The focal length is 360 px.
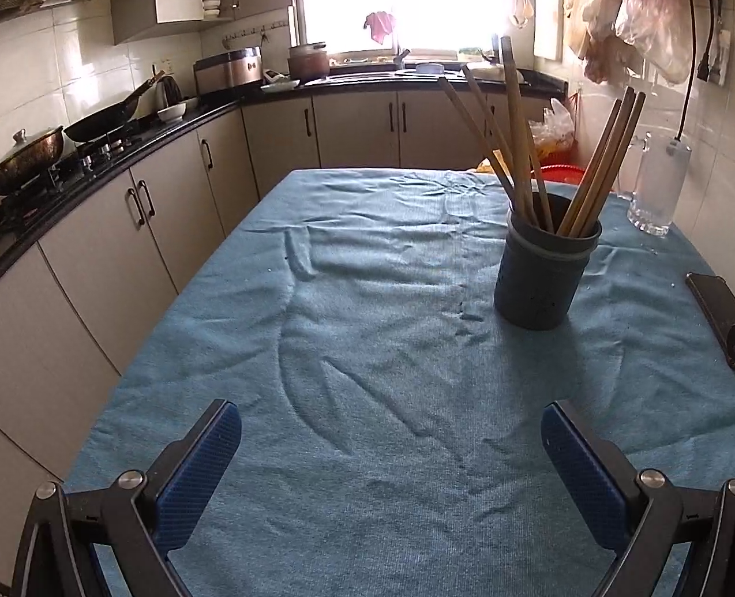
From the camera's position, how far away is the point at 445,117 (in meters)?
1.328

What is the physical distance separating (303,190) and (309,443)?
437 mm

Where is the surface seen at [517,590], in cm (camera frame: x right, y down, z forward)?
(8.2, 16.9, 13.8)

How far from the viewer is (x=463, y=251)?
39.7cm

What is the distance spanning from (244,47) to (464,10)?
1.292 meters

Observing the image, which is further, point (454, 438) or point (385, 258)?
point (385, 258)

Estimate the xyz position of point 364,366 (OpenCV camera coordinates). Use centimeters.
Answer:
(-0.2, 5.5, 28.3)

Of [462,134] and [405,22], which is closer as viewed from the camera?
[462,134]

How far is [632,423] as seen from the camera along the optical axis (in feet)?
0.687

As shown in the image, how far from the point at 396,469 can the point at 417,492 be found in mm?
21

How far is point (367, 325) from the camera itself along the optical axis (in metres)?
0.319

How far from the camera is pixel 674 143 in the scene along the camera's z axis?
13.90 inches

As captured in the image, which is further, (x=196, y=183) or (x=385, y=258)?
(x=196, y=183)

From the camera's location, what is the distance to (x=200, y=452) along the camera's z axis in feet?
0.279

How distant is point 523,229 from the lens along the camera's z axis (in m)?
0.252

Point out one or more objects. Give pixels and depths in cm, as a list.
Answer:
- blue cloth (383, 377): 27.3 cm

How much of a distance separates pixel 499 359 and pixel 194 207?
1.290 meters

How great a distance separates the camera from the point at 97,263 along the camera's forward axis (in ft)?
2.573
